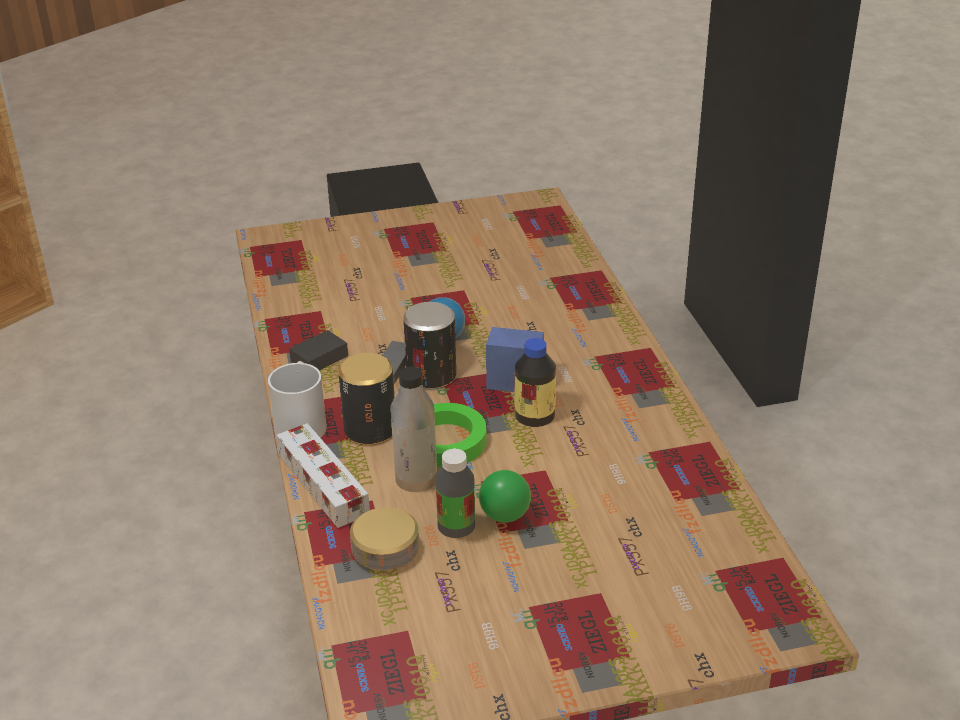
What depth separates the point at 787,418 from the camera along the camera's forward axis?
300.4 centimetres

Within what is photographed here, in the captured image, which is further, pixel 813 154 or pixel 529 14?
pixel 529 14

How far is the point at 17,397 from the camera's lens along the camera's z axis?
3.116 meters

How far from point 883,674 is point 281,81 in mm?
3148

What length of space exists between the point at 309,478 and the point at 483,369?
1.194ft

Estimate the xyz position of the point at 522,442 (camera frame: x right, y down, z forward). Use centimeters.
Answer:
(5.9, 11.4, 178.6)

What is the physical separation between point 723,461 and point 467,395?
1.252ft

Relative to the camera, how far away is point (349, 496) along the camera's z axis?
1.643 metres

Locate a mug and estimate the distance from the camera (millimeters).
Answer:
[297, 398], 1742 millimeters

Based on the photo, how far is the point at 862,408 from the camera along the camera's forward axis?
303.1 centimetres

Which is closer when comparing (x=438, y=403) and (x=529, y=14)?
(x=438, y=403)

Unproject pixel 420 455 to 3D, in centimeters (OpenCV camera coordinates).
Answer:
(-7.7, 12.4, 166.9)

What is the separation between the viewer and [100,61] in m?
4.846

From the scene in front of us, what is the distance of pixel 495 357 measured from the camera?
1.852 metres

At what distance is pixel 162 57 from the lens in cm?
486.9

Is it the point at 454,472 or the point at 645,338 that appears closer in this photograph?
the point at 454,472

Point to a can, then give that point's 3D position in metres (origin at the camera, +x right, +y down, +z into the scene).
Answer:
[431, 342], at (-0.069, -0.025, 1.838)

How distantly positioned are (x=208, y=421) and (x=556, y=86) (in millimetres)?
2128

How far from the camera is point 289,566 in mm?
2628
